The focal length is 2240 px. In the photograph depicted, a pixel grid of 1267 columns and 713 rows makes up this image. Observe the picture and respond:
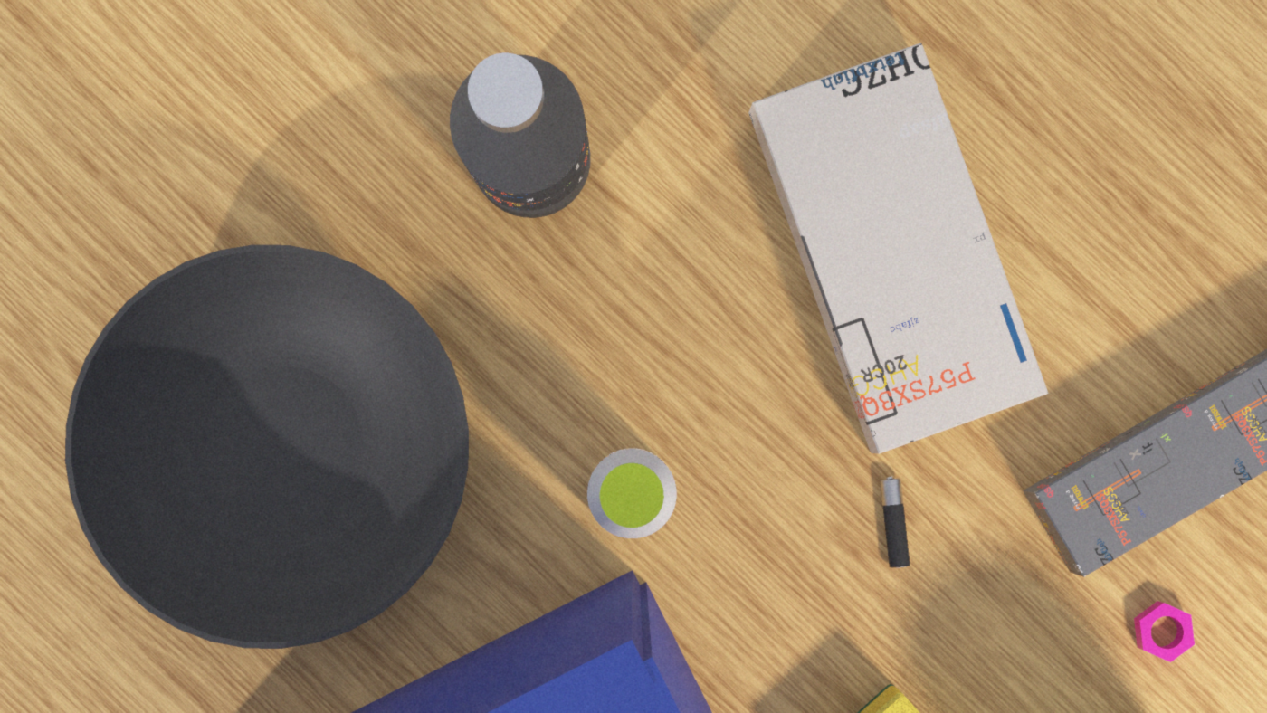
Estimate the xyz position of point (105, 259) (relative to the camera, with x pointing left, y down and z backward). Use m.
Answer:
(0.266, -0.049, -1.129)

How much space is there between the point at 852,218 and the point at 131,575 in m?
0.39

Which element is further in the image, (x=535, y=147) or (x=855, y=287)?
(x=855, y=287)

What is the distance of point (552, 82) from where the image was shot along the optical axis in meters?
0.97

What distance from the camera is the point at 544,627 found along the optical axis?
3.382 ft

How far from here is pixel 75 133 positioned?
1131 millimetres

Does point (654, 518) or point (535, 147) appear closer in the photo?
point (535, 147)

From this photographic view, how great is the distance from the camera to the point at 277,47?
3.716ft

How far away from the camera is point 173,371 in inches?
43.83

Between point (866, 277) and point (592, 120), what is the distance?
0.16 meters

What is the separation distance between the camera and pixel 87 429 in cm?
108.3

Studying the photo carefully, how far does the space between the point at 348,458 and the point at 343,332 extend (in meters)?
0.06

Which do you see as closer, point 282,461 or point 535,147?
point 535,147

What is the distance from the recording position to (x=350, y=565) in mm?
1107

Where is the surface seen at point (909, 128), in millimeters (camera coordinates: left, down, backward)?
(-135, -111, -1093)

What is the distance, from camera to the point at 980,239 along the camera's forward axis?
42.96 inches

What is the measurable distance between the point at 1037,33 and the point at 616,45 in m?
0.21
